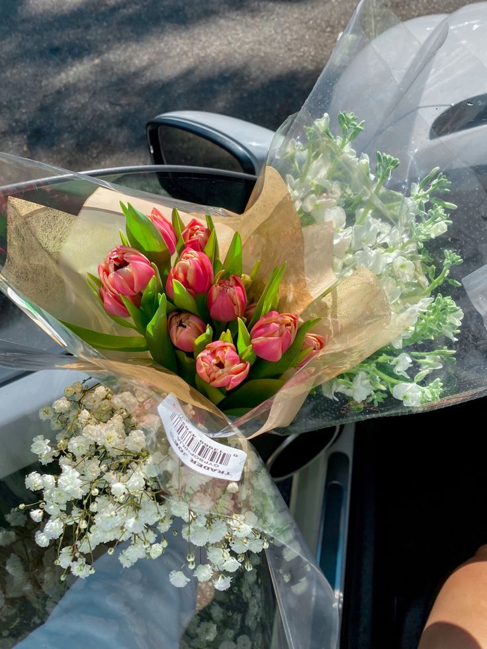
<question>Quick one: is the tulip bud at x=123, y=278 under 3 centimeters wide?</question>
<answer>nope</answer>
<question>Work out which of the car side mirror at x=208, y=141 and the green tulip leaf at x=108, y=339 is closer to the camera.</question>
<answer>green tulip leaf</answer>
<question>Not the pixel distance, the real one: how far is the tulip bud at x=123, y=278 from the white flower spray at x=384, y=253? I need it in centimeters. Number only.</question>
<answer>22</answer>
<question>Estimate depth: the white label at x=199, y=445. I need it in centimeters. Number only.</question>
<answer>73</answer>
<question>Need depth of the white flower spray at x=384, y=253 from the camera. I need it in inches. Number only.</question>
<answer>30</answer>
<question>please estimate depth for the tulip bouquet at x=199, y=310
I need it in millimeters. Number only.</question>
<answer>786</answer>
